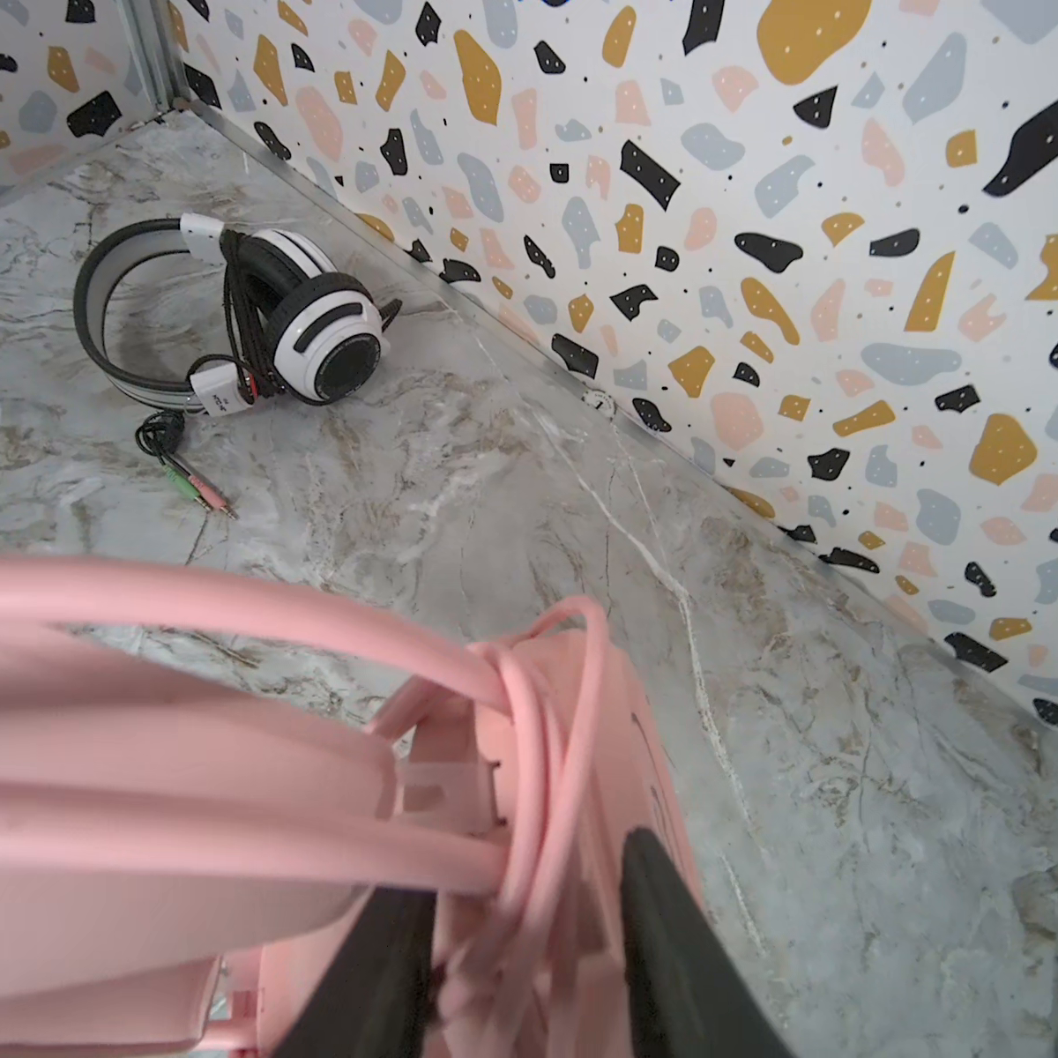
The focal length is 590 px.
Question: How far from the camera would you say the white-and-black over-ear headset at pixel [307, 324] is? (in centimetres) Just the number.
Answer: 45.1

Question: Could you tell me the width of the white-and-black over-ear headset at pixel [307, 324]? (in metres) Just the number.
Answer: 0.137

